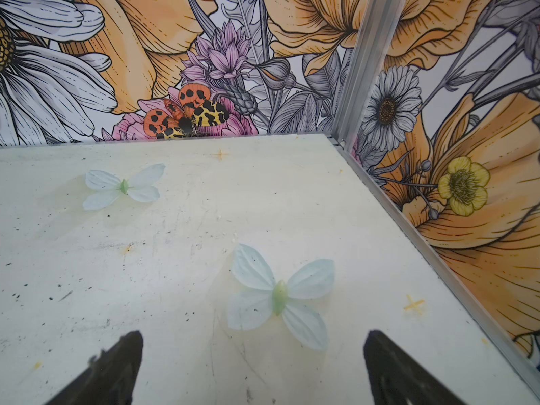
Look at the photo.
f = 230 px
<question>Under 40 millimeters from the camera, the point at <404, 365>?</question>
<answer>No.</answer>
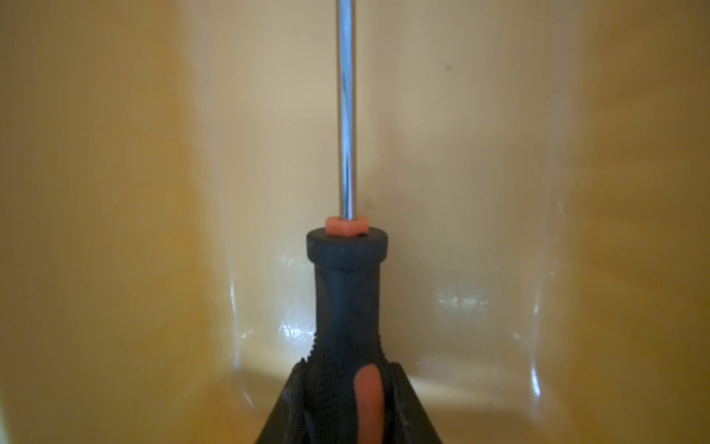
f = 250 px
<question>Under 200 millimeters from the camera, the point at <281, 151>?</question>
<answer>Yes.</answer>
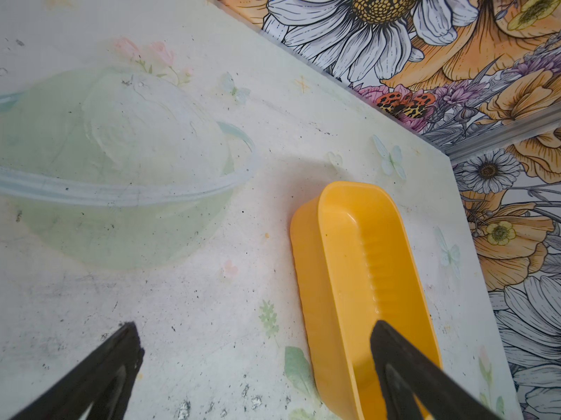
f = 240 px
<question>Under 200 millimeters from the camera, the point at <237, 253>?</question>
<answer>No.</answer>
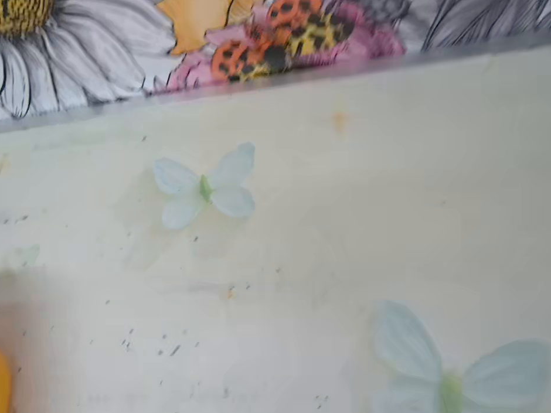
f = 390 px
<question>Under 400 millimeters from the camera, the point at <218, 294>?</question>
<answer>Yes.</answer>
